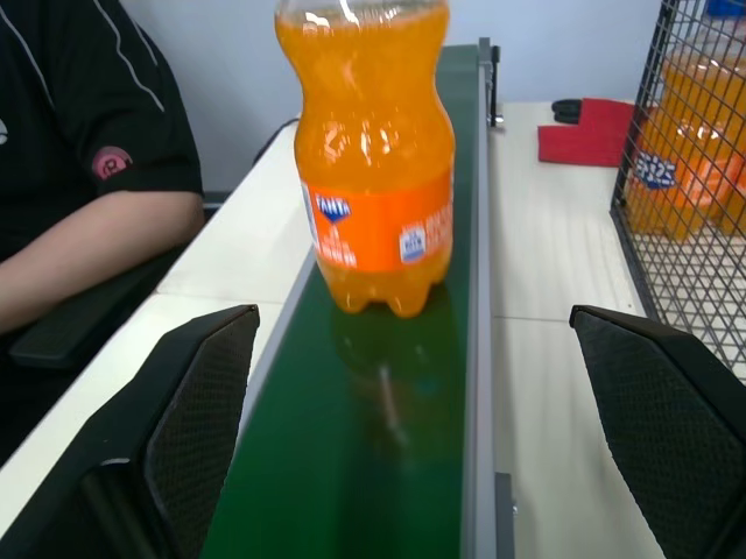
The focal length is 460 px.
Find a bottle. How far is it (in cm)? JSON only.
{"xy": [374, 175], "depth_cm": 16.4}
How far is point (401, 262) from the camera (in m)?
0.180
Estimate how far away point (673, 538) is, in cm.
6.8
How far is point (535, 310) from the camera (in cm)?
28.8
